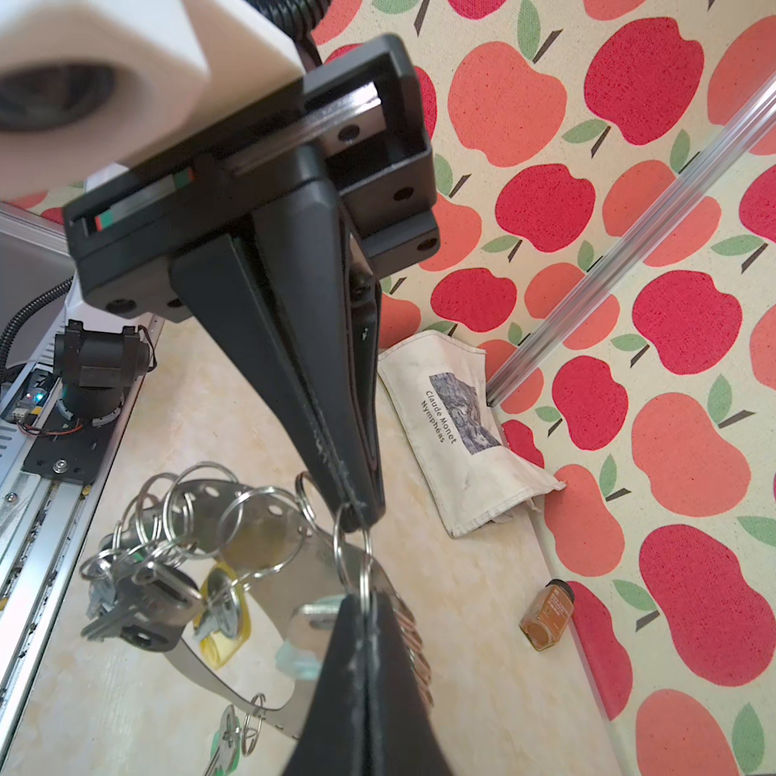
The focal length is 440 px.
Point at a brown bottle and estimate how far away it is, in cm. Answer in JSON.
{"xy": [544, 623], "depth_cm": 62.6}
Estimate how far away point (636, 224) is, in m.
0.803
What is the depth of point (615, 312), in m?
0.831
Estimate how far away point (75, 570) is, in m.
0.433
